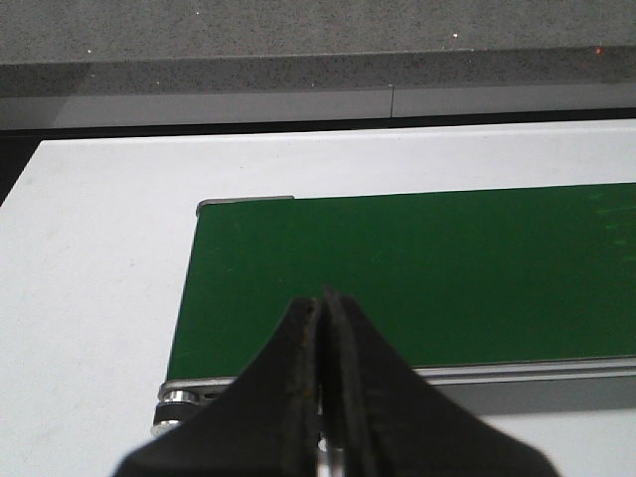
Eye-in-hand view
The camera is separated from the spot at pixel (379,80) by 53.2cm.
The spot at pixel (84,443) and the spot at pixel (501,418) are 28.5cm apart.
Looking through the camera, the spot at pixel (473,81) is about 53.4cm away.
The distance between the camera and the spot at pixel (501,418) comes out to 33.8cm.
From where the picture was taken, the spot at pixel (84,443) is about 33.5cm away.
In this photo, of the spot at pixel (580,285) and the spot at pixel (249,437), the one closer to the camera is the spot at pixel (249,437).
